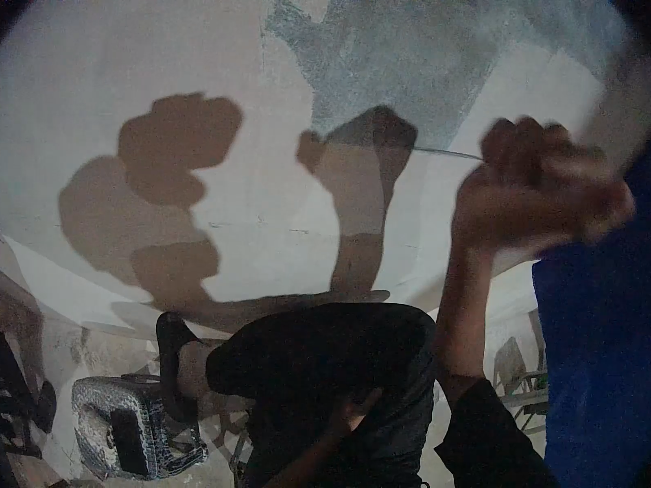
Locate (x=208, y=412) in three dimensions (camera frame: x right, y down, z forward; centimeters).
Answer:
(-44.7, 64.3, 72.3)

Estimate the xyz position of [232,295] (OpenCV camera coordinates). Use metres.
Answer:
(-0.167, 0.092, 0.419)

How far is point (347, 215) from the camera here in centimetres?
27.9

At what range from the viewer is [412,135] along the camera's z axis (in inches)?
7.57

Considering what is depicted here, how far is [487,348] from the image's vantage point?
1196 mm

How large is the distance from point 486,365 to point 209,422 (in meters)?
1.487

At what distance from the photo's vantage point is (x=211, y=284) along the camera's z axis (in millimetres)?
388

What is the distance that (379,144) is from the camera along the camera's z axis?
0.652 ft

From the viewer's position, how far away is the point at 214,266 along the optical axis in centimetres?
34.1

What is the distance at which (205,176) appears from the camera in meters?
0.206

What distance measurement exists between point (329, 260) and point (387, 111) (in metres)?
0.232

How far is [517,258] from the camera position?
0.450 metres

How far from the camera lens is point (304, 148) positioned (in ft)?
0.645

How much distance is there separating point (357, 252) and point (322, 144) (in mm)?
189

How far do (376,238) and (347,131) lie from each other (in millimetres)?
168

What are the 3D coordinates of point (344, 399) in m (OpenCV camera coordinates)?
(0.036, 0.282, 0.394)
